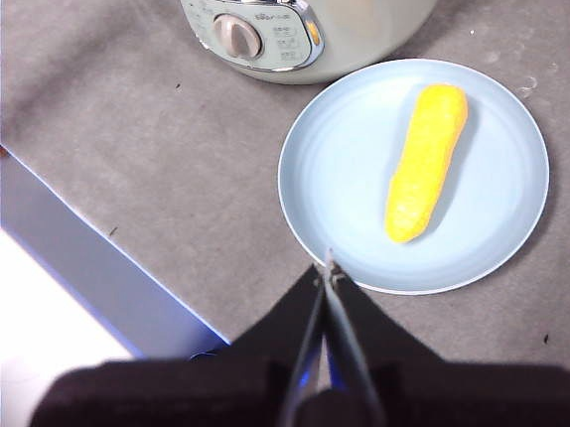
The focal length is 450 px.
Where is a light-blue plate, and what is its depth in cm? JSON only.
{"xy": [343, 144], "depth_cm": 37.8}
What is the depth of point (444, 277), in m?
0.308
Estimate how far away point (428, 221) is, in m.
0.324
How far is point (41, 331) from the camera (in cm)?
37.7
